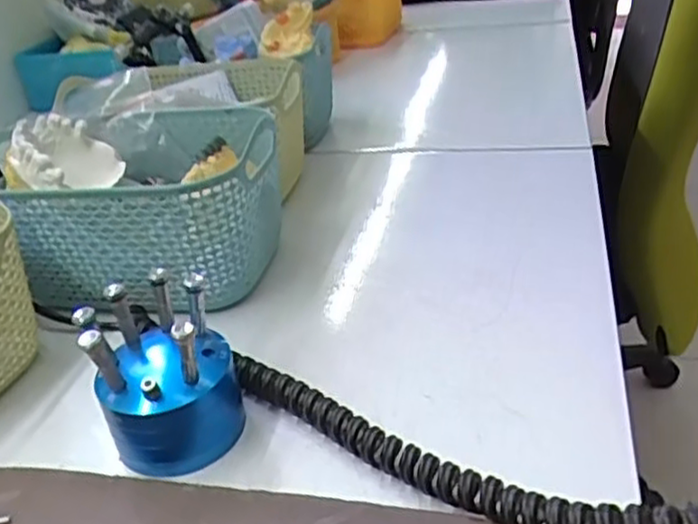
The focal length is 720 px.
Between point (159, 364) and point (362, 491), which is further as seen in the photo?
point (159, 364)

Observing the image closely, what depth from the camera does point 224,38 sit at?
0.593 metres

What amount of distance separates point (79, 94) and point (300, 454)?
36.6 cm

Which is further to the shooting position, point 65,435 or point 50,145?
point 50,145

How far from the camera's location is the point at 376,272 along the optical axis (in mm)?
419

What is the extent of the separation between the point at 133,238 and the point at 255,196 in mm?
69

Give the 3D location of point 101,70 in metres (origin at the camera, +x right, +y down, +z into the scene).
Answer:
(-0.253, -0.195, 0.727)

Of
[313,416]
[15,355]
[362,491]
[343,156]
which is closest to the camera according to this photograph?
[362,491]

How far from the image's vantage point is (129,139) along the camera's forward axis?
0.443 metres

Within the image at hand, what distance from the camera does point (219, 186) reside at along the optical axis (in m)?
0.356

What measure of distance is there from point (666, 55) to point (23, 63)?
68.6 centimetres

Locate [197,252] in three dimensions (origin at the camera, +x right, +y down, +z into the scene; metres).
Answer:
(-0.079, -0.005, 0.372)

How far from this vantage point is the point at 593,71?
154.8 centimetres

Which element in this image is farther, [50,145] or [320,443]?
[50,145]

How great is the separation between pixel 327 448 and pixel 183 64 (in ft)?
1.169

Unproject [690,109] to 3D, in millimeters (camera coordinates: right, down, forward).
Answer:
(397, -177, 854)

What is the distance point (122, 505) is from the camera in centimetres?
28.4

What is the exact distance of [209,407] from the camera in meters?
0.301

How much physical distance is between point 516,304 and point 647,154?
0.563 meters

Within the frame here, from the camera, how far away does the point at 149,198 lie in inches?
13.91

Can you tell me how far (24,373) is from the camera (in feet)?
1.226

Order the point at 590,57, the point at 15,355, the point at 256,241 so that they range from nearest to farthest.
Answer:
1. the point at 15,355
2. the point at 256,241
3. the point at 590,57

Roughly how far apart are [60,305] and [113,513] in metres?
0.167
